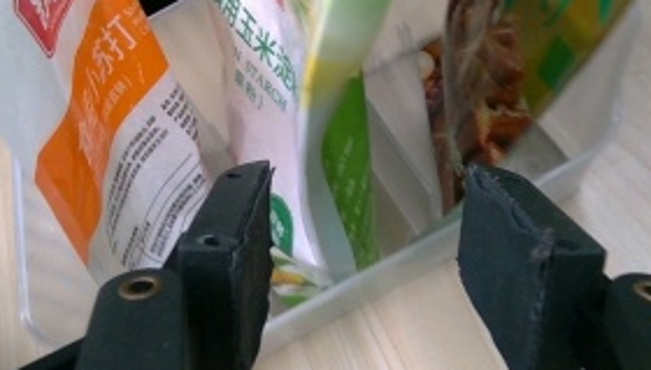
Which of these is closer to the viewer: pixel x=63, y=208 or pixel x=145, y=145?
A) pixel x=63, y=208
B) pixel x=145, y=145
A) pixel x=63, y=208
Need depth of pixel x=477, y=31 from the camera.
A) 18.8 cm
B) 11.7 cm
A) 18.8 cm
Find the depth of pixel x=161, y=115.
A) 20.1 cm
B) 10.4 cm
A) 20.1 cm
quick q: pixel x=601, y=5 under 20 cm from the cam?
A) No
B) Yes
B) Yes
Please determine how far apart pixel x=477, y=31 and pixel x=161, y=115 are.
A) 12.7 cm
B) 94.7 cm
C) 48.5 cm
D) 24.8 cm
A) 12.7 cm
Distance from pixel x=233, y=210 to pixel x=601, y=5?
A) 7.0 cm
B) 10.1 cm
B) 10.1 cm
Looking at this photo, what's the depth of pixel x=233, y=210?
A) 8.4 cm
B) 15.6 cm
A) 8.4 cm
